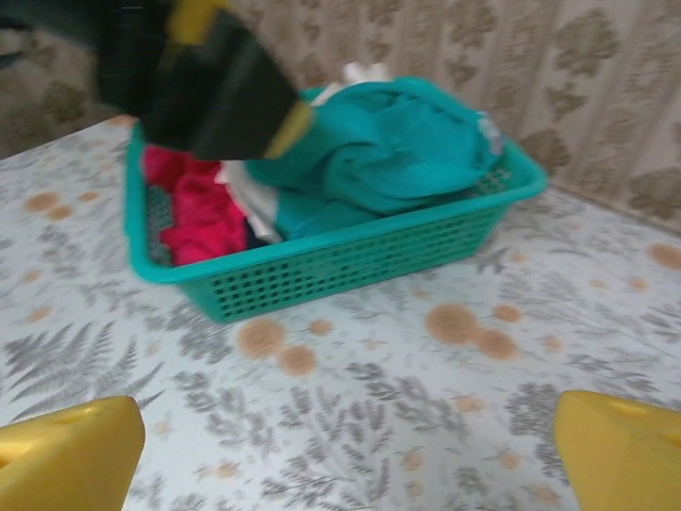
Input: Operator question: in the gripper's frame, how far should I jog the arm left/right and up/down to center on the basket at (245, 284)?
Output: Left 7.7 centimetres and down 8.8 centimetres.
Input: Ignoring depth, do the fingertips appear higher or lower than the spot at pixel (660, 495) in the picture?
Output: Higher.
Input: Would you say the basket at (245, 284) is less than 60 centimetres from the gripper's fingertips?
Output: Yep.
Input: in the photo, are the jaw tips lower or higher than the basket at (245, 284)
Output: Lower.
